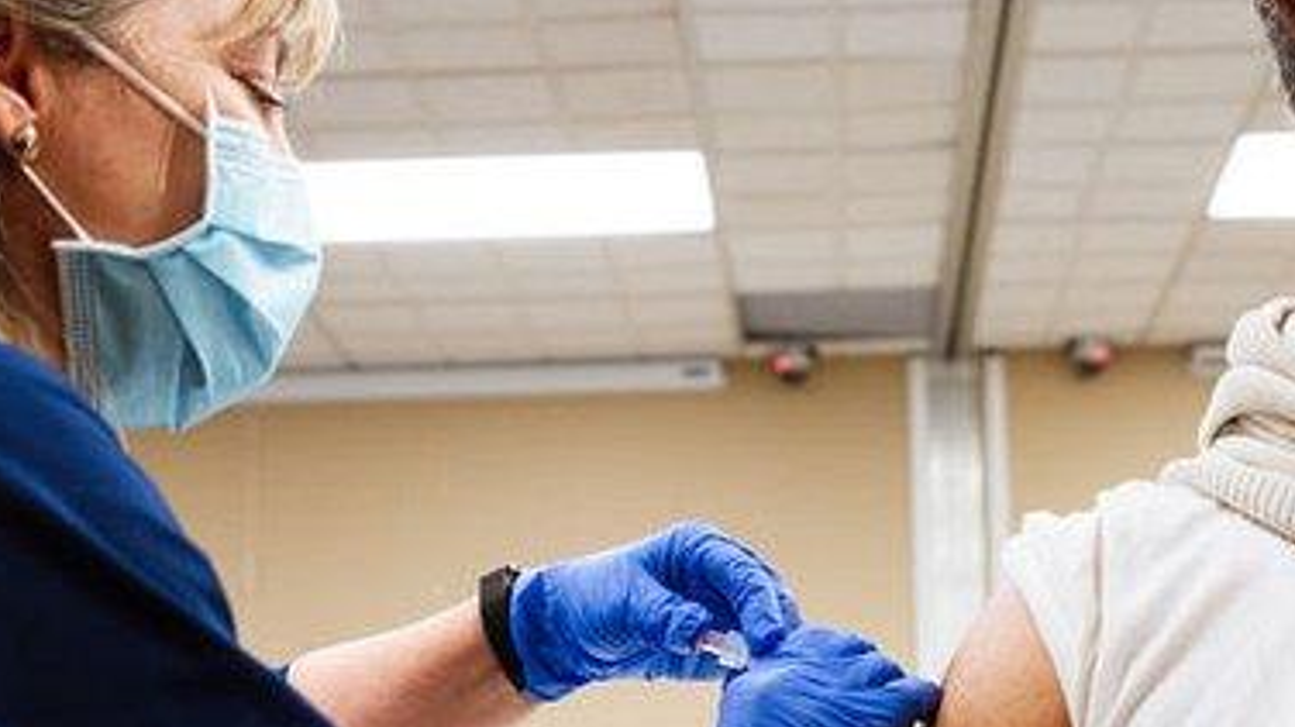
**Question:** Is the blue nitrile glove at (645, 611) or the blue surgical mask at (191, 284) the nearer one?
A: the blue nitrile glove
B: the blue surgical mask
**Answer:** B

